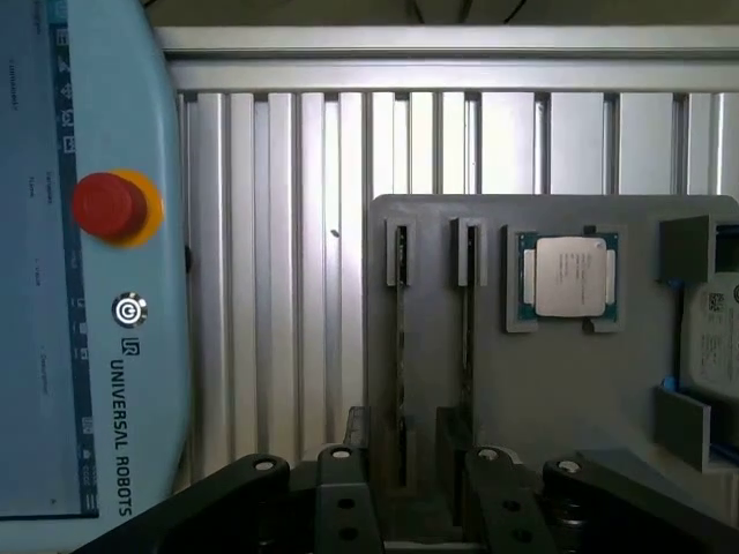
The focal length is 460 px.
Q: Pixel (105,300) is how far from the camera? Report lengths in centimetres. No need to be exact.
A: 22
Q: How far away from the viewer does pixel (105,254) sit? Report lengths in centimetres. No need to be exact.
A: 22
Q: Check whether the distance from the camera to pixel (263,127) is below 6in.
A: No
